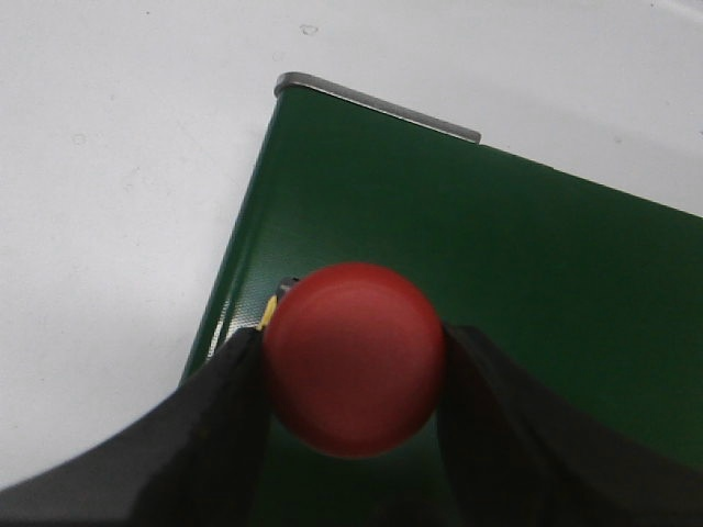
Compare the depth of the belt and the red button. Which is farther? I think the belt.
Before the grasp: does the red button fit within a 1in grip aperture? True or false? False.
